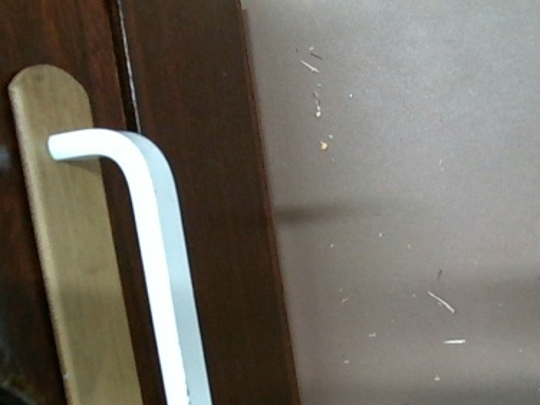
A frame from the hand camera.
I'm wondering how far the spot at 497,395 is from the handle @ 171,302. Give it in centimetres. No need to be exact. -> approximately 20 cm
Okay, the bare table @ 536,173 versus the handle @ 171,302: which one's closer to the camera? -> the handle
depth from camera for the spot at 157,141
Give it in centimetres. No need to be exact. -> approximately 22 cm
